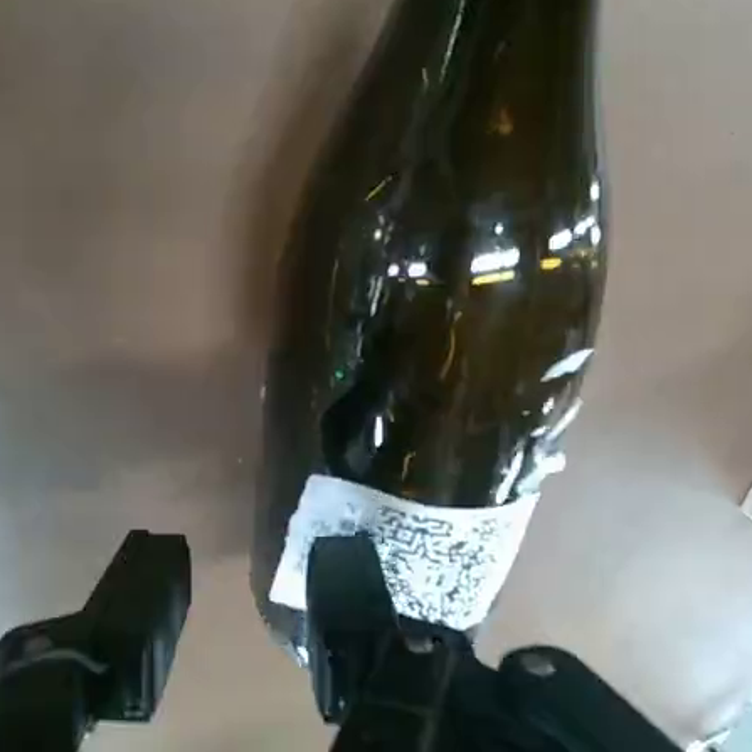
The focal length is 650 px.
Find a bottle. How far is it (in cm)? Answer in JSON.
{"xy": [443, 263], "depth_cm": 13.8}
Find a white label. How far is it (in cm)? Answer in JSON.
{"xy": [446, 557], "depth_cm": 16.4}
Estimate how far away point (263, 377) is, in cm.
22.1
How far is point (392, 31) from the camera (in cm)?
13.4
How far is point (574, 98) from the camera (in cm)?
13.1
